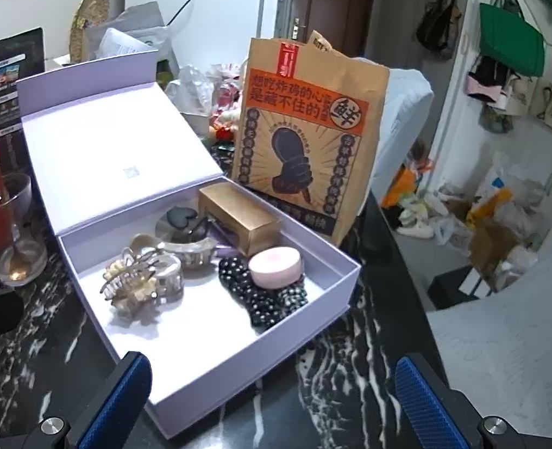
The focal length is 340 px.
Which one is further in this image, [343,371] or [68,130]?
[68,130]

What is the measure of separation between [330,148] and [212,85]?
1.016ft

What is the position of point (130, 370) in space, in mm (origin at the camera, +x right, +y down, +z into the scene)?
(-46, 44, 90)

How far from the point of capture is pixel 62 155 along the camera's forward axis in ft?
1.089

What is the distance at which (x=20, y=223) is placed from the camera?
0.875 feet

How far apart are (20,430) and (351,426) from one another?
26.9 cm

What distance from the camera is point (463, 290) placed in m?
1.238

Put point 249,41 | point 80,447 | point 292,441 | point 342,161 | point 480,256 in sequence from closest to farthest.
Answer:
point 80,447 < point 292,441 < point 342,161 < point 249,41 < point 480,256

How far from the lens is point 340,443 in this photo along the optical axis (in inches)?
8.19

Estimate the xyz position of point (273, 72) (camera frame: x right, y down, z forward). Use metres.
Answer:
(-0.002, -0.159, 0.325)

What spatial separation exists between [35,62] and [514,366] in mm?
982

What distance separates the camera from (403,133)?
1.884 feet

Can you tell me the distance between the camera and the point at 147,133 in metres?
0.400

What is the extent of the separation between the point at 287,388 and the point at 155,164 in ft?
0.939

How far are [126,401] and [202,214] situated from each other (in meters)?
0.311

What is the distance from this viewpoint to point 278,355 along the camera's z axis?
0.840 feet

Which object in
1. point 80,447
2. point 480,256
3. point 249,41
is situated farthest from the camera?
point 480,256

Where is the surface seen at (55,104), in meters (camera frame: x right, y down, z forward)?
(-0.299, -0.173, 0.368)

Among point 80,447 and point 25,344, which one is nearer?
point 80,447

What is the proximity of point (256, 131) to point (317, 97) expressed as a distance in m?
0.083

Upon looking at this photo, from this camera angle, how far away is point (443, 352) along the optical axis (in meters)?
0.580

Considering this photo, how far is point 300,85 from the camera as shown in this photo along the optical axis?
32.1 centimetres

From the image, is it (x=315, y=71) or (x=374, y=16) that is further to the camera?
(x=374, y=16)
